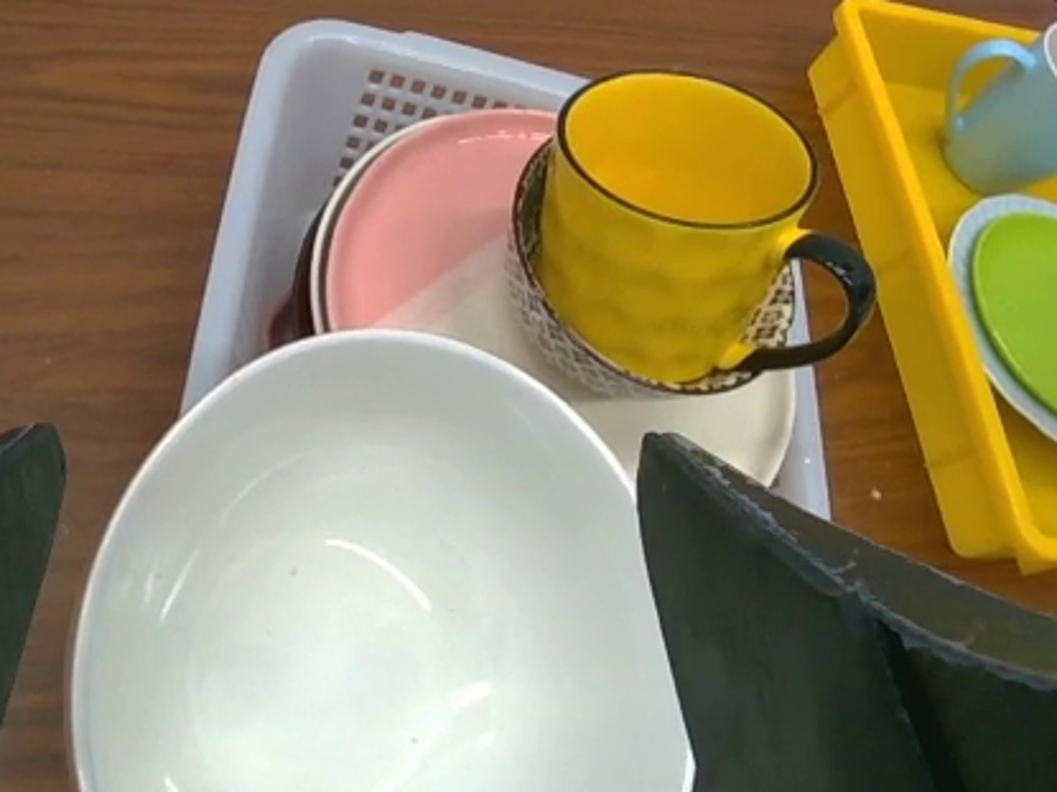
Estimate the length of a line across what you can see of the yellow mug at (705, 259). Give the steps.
Actual size ≈ 10.7 cm
Endpoints: (705, 80), (705, 373)
Size in the image = 373 − 80 = 293 px
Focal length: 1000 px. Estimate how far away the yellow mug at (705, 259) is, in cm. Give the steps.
Depth = focal length × actual size ÷ size in the image = 1000 × 10.7 ÷ 293 = 36.5 cm
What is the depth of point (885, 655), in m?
0.07
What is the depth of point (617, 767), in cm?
29.9
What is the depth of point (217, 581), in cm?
30.3
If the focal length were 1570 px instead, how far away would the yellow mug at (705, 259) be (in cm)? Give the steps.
Depth = focal length × actual size ÷ size in the image = 1570 × 10.7 ÷ 293 = 57.3 cm
